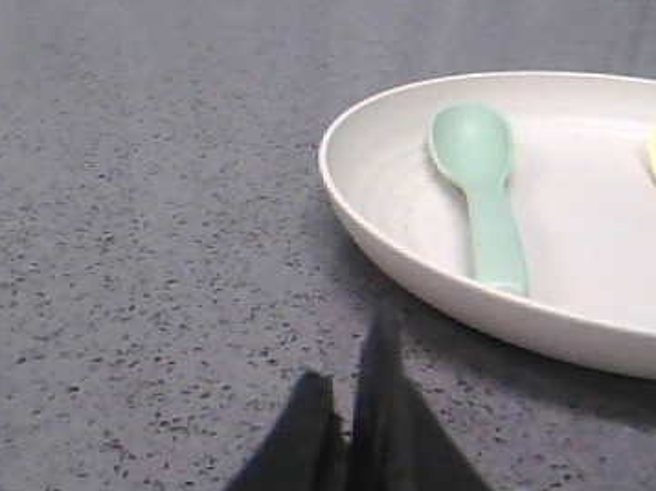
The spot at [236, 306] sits 29 cm from the camera.
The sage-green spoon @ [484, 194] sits 34 cm from the camera.
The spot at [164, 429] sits 23 cm from the camera.
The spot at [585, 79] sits 42 cm from the camera.
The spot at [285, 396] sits 25 cm from the camera.
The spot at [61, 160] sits 39 cm from the camera.
